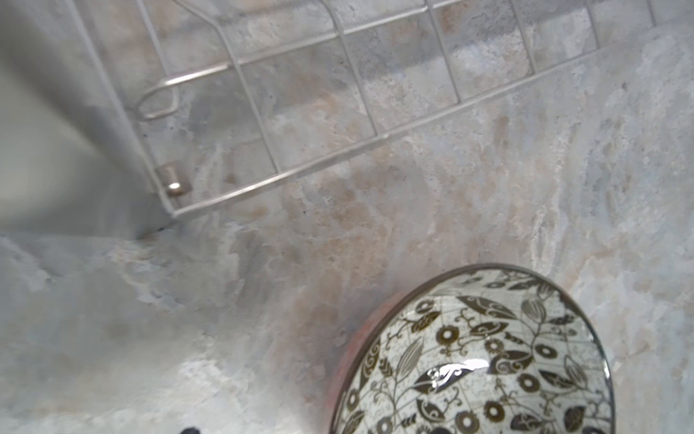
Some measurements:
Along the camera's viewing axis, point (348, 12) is 17.2 centimetres out.
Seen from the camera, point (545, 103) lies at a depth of 21.4 centimetres.
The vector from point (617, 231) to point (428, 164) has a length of 13.8 centimetres.
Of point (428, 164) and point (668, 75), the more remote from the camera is point (668, 75).
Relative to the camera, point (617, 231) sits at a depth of 23.1 centimetres.
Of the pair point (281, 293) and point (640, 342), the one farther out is point (640, 342).
